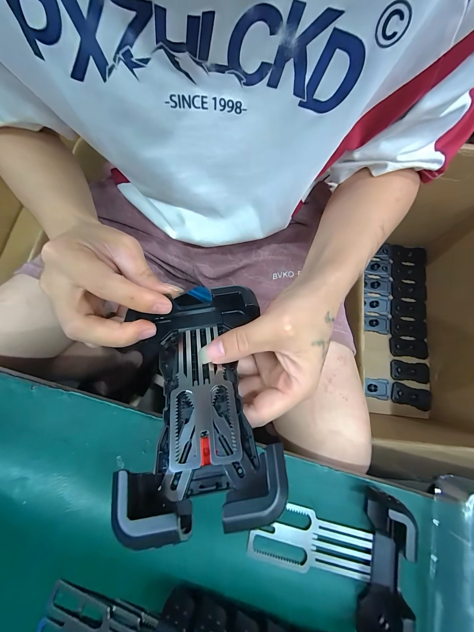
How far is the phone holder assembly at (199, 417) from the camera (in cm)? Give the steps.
Edge pixels: (182, 295), (182, 541)
Real size ~ 15.9 cm
Size in pixels = 541 - 295 = 246 px
Focal length ~ 250 px
Distance = focal length * real size / size in pixels = 250 * 15.9 / 246 = 16.2 cm
